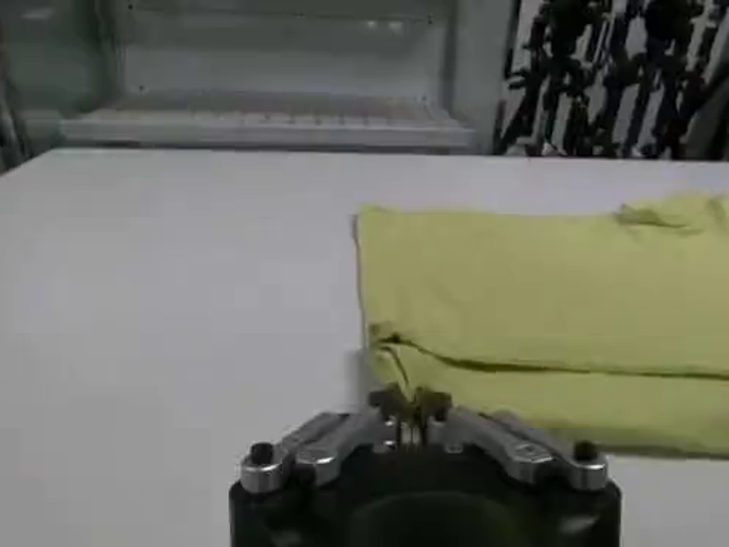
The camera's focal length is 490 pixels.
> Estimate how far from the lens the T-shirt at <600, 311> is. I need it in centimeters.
33.8 centimeters, roughly.
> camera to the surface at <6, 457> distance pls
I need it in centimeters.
Roughly 22.1 centimeters.
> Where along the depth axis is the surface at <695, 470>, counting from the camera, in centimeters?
Estimated at 22.1 centimeters.
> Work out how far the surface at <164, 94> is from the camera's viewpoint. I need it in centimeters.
The camera is 133.5 centimeters from the surface at <164, 94>.
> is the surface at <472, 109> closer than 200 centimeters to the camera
Yes
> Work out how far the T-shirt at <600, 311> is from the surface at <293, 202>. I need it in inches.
Estimated: 12.2 inches.
